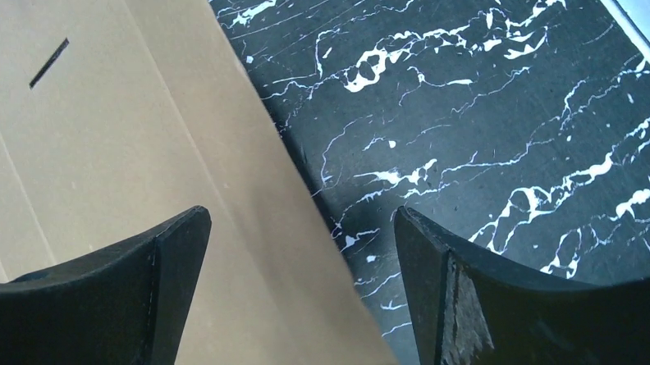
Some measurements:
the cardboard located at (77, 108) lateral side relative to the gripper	Left
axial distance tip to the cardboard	15cm
